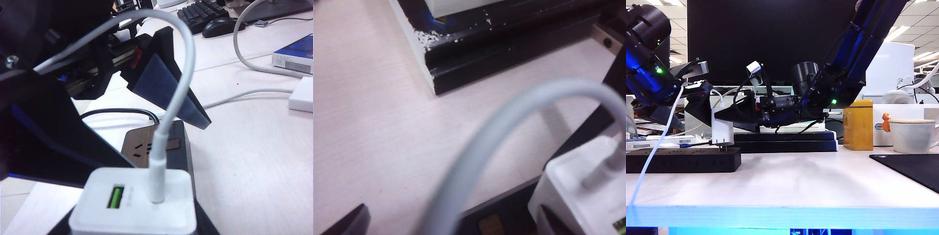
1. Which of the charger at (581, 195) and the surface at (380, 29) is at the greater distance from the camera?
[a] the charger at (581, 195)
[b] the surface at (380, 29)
[b] the surface at (380, 29)
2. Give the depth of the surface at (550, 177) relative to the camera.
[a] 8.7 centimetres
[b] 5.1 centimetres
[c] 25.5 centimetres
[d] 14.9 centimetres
[a] 8.7 centimetres
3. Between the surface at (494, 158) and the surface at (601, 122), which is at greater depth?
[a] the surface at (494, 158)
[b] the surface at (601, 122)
[a] the surface at (494, 158)
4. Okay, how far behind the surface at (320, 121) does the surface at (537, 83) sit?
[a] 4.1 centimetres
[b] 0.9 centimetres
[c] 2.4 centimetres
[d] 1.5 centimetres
[a] 4.1 centimetres
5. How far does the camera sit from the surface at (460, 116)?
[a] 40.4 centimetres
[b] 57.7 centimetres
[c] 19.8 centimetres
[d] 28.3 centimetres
[c] 19.8 centimetres
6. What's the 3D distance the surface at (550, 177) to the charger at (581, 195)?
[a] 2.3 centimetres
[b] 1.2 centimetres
[b] 1.2 centimetres
